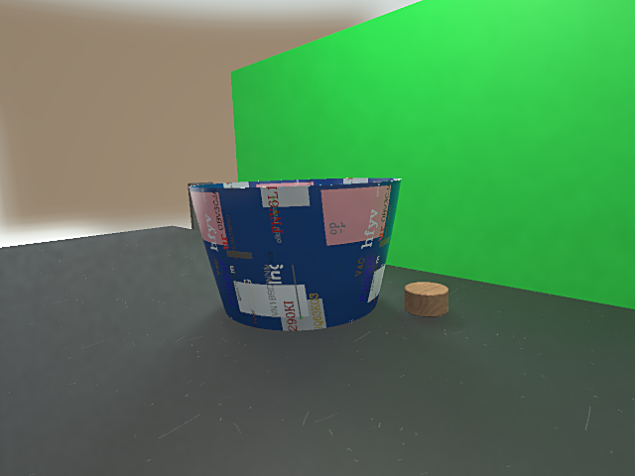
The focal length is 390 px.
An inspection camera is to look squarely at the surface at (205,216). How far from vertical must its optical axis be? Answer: 80 degrees
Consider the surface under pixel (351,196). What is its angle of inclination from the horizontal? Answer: 82 degrees
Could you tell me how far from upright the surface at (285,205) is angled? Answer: 8 degrees
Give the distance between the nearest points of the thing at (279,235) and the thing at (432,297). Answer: 2.9 centimetres
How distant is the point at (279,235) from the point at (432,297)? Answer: 19.2 centimetres
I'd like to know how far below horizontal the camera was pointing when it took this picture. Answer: 10 degrees
